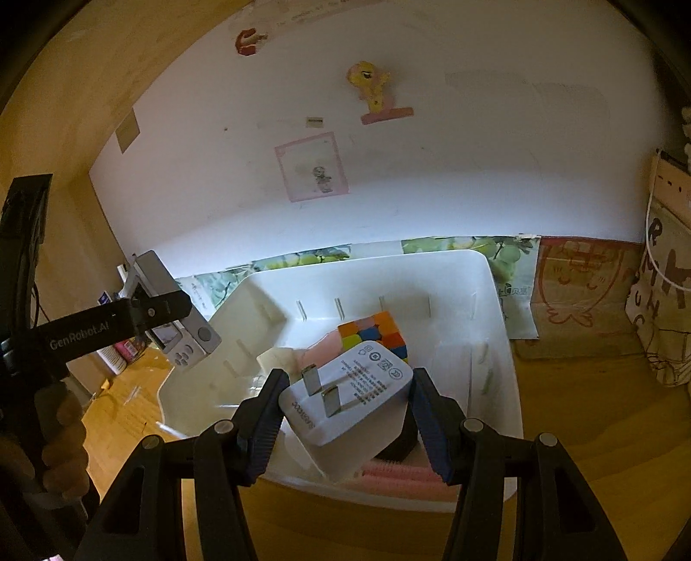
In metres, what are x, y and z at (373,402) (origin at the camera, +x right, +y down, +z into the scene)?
(0.009, 0.037, 0.096)

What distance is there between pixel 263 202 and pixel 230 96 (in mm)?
143

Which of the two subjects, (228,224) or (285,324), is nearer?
(228,224)

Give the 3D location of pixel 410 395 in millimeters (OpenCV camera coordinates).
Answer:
(25, 38, 105)

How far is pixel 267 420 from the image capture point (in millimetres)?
86

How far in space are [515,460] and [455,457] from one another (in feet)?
0.06

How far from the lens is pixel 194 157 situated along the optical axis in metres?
0.27

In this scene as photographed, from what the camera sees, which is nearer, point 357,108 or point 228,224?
point 357,108

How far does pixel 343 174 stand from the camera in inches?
9.86

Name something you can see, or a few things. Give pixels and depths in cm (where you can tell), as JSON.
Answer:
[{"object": "white plug charger", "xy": [345, 401], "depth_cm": 9.8}, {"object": "colourful puzzle cube", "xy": [380, 334]}, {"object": "cream block", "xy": [276, 358], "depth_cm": 30.7}, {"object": "bin", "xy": [496, 302], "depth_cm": 19.2}]

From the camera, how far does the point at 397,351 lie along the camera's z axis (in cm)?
23.2

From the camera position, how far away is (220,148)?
0.843 feet

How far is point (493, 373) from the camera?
183 mm

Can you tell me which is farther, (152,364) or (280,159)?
(152,364)

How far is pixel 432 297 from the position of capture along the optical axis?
12.09 inches

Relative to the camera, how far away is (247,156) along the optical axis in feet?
0.85

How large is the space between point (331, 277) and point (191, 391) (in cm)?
21.8

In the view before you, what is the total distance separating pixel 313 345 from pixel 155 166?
369 millimetres
